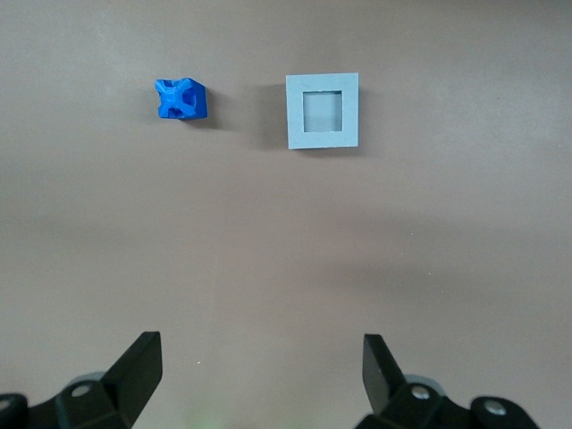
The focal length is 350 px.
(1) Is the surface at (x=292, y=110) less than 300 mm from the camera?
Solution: nope
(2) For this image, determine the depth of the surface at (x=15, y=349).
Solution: 575 mm
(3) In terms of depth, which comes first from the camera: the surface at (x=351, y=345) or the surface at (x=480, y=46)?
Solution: the surface at (x=480, y=46)
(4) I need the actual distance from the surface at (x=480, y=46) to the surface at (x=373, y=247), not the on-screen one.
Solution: 335 mm
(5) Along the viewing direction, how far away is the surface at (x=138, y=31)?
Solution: 472 mm
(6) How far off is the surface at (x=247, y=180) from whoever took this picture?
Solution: 527 mm
